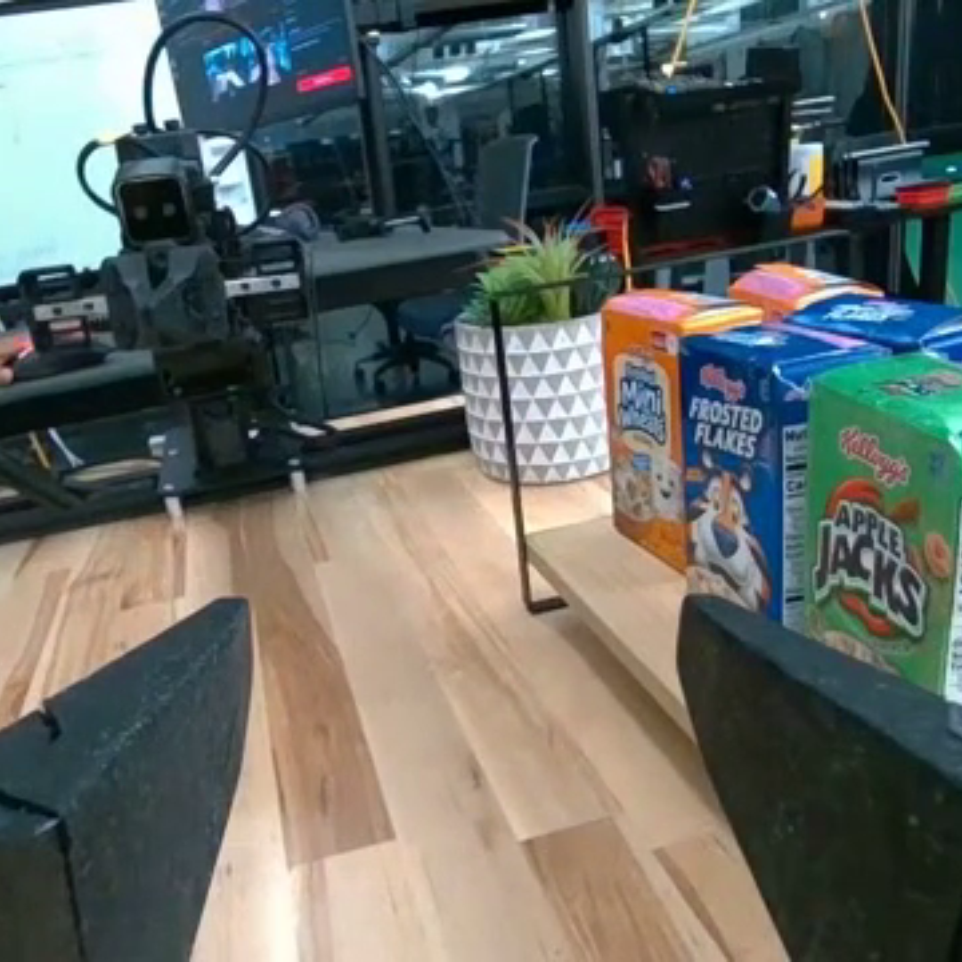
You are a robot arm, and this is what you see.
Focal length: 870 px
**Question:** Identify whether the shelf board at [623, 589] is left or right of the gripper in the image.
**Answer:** Right.

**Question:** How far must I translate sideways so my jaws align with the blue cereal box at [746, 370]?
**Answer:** Right by 4.5 inches.

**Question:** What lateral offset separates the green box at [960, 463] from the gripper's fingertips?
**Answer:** Right by 5.0 inches.

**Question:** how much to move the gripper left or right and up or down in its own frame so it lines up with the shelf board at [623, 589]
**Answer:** Right by 3.9 inches, down by 5.4 inches.

